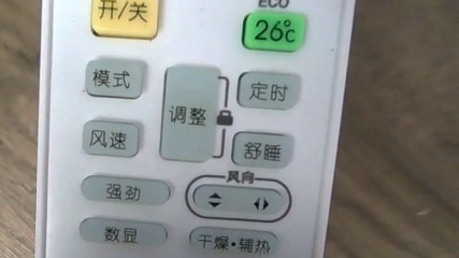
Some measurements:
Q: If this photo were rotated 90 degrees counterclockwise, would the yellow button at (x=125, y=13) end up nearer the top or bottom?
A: bottom
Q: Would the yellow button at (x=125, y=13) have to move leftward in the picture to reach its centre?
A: no
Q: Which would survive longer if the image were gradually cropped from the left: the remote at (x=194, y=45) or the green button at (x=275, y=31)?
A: the green button
